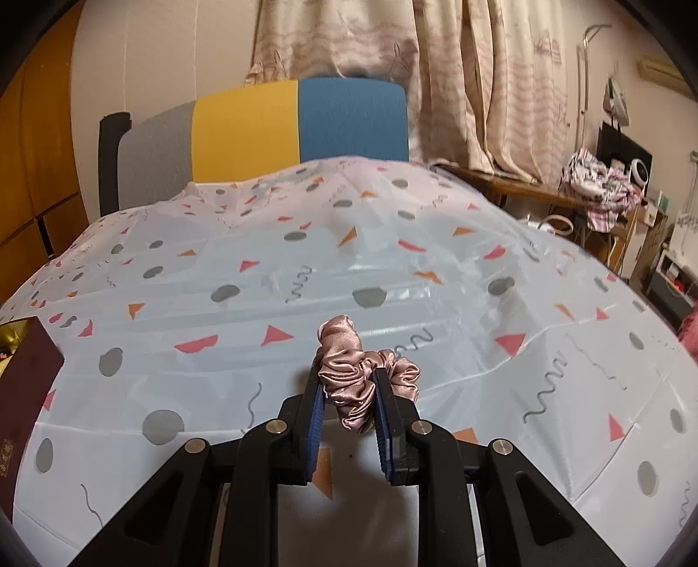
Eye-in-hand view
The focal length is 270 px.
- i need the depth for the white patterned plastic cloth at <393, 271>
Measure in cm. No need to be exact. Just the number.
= 27
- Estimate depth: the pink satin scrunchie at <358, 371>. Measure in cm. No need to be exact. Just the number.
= 11
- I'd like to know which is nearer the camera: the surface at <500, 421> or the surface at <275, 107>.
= surface at <500, 421>
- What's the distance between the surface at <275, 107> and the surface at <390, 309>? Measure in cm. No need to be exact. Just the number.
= 85
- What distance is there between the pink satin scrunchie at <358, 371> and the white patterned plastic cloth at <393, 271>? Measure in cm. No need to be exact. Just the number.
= 19
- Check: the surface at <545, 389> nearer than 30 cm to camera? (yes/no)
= yes
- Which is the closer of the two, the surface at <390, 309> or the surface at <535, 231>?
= surface at <390, 309>
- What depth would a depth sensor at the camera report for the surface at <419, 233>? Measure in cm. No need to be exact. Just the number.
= 35
